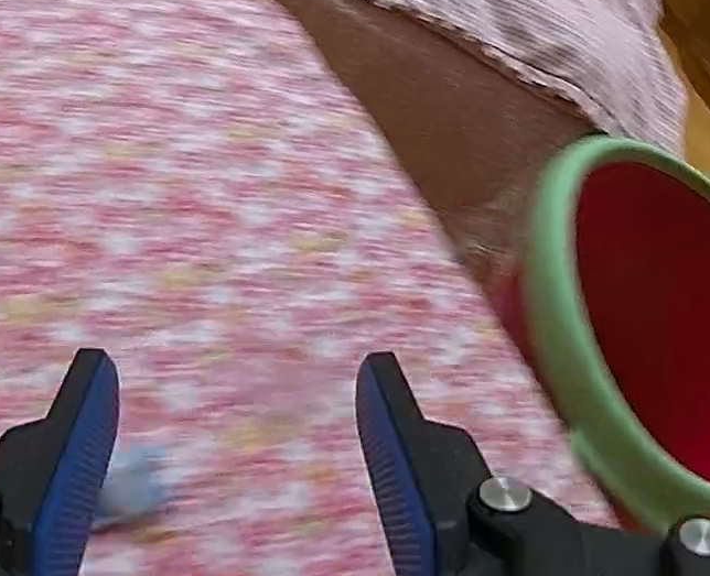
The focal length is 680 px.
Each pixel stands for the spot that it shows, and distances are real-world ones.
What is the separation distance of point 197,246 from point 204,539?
4.62 inches

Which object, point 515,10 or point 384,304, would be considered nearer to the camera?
point 384,304

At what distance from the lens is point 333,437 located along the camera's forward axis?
0.786 ft

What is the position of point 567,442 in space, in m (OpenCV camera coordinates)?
(0.093, 0.068, 0.281)

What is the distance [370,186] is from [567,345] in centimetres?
11.9

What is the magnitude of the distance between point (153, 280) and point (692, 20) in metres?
2.74

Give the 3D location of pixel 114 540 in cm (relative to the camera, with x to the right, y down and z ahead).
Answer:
(-7.0, 7.9, 18.8)

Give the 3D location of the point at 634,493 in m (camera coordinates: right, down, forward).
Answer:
(0.131, 0.098, 0.287)

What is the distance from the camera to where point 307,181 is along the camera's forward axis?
12.19 inches

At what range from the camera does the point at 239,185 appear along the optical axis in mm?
292

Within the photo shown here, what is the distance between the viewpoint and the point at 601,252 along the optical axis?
1.517ft

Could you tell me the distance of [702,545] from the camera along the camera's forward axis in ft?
0.25

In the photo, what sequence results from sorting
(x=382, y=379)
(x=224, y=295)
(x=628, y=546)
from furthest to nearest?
(x=224, y=295) → (x=382, y=379) → (x=628, y=546)

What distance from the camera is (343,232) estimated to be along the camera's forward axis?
0.30m

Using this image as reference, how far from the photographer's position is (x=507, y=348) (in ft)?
0.98

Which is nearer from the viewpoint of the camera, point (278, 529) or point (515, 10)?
point (278, 529)

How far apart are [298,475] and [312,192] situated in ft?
0.44

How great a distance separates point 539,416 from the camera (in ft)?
0.92

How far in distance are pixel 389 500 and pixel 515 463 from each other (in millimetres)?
174

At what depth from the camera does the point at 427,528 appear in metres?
0.08

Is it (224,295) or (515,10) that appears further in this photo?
(515,10)

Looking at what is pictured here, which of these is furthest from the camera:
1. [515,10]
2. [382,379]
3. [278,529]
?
[515,10]

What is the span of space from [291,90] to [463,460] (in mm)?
290
